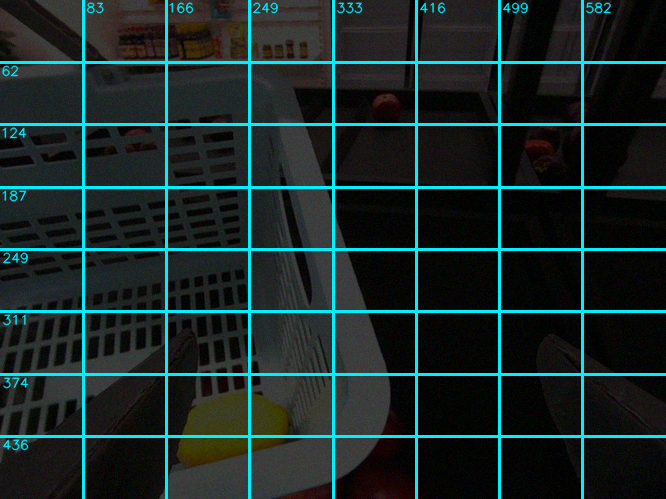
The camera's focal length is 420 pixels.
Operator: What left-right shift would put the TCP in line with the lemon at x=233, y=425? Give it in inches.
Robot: left 3.0
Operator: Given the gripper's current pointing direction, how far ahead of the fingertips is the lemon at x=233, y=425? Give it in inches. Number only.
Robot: 4.4
